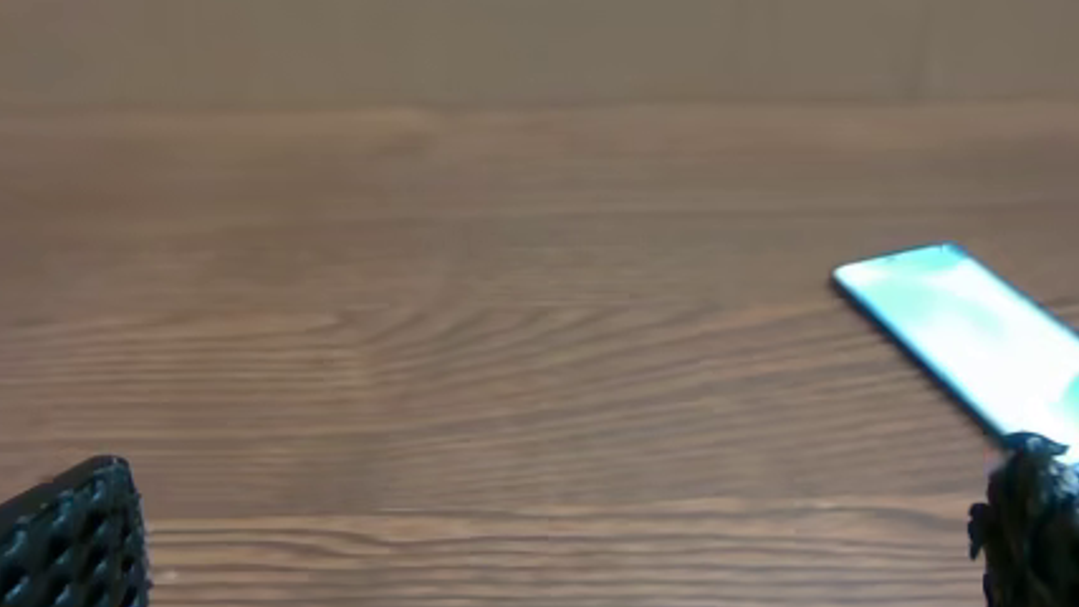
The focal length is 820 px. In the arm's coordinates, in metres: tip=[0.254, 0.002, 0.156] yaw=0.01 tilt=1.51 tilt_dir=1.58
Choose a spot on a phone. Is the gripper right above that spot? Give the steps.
Phone: at (1029, 375)
Where the gripper would land: below the picture
Error right in the picture ≈ 0.208 m
Error up in the picture ≈ 0.202 m
Picture right, in the arm's axes = (cos(yaw), sin(yaw)) = (cos(0.01), sin(0.01)) = (1.000, 0.010)
Picture up, in the arm's axes = (-sin(yaw), cos(yaw)) = (-0.010, 1.000)
Move = error right × picture right + error up × picture up = 0.208 × (1.000, 0.010) + 0.202 × (-0.010, 1.000) = (0.206, 0.204) m
Target = tip + move = (0.254, 0.002) + (0.206, 0.204) = (0.460, 0.206) m
Length of the move = √(0.206² + 0.204²) = 0.290 m
Lined up (within 0.02 m)? 0.290 ≥ 0.02, so no
